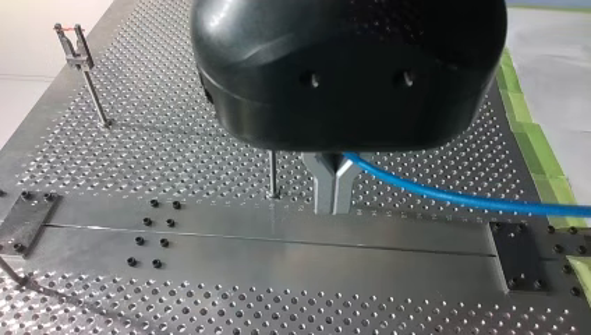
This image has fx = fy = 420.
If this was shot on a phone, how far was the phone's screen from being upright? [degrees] roughly 46 degrees
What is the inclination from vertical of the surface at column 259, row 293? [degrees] roughly 90 degrees
